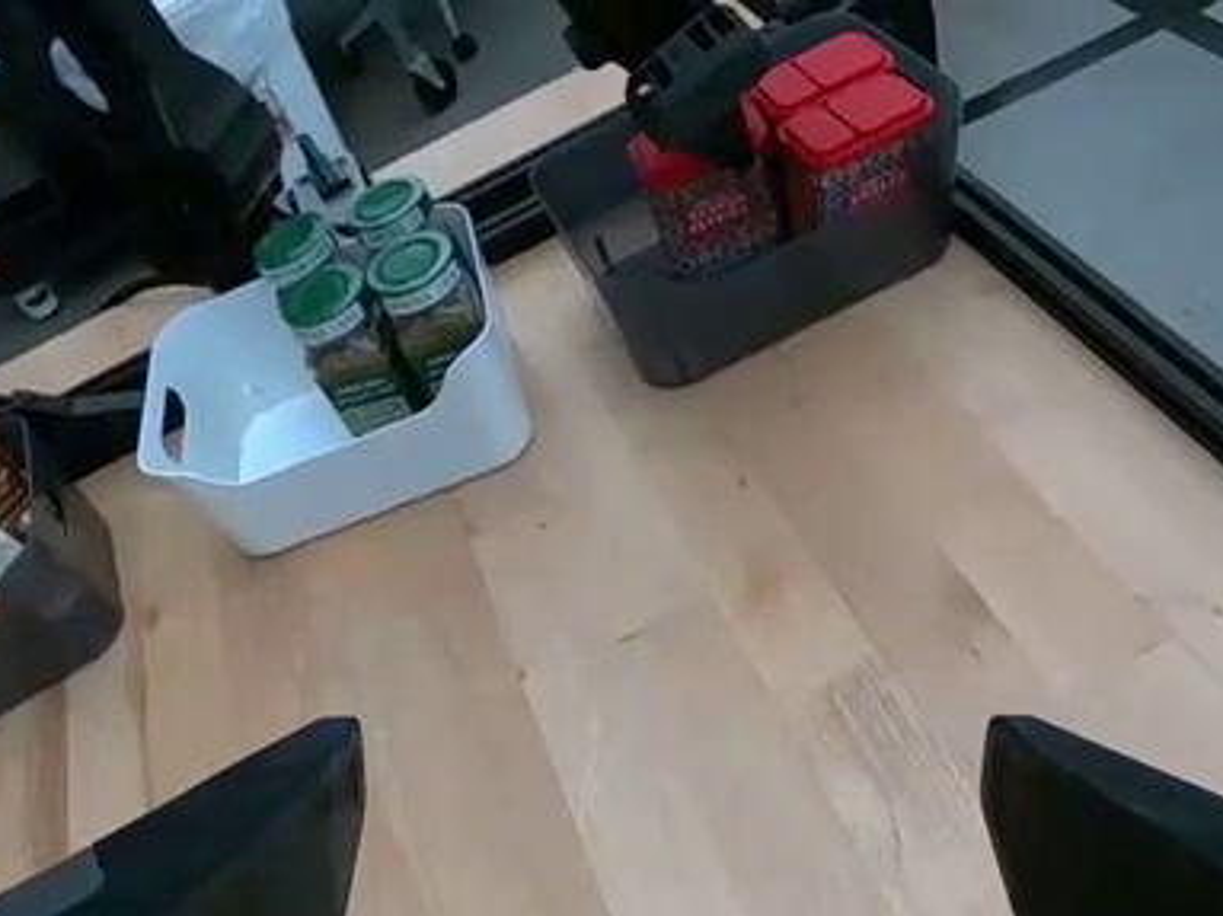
I want to know how far the red-lidded spice box located at (850, 132) is from the camera.
Answer: Estimated at 0.48 m.
Hey, how wide's the red-lidded spice box located at (850, 132)?
Answer: My estimate is 0.07 m.
